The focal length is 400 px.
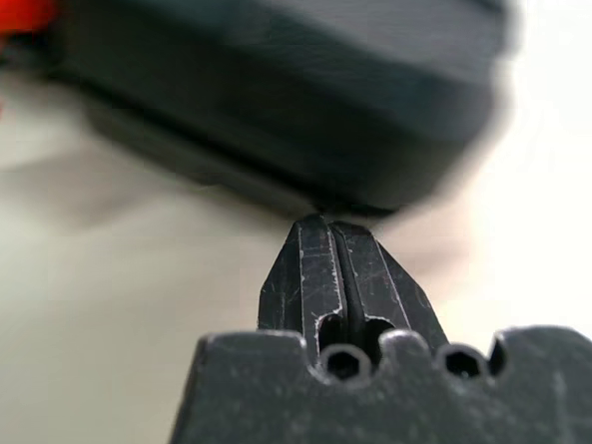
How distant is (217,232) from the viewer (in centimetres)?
11.8

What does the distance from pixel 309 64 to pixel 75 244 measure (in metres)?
0.082

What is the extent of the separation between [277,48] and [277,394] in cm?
5.8

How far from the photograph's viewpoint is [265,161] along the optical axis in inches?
3.61

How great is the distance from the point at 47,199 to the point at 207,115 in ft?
0.192

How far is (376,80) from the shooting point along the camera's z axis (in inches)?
2.83

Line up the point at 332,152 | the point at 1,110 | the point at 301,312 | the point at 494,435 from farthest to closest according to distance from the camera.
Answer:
the point at 1,110 > the point at 332,152 > the point at 301,312 > the point at 494,435

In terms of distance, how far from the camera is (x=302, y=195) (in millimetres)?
101

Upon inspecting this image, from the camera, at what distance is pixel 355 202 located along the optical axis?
0.095 m

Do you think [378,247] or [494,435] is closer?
[494,435]

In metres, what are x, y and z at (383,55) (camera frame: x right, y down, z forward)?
(0.016, -0.031, 0.072)

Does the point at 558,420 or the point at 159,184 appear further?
the point at 159,184

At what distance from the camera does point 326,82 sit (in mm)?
72

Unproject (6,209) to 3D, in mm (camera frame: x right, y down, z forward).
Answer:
(-79, -4, 108)

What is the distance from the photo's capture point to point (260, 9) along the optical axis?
0.238ft

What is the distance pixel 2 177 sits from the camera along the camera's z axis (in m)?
0.110

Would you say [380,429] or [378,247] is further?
[378,247]

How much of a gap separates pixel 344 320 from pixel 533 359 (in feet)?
0.085

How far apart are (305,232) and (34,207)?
81mm

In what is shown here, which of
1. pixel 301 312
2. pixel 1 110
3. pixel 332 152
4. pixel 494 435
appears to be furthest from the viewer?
pixel 1 110

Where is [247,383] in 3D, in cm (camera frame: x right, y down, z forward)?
(-0.6, 2.0, 4.9)

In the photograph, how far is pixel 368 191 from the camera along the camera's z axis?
0.091 meters
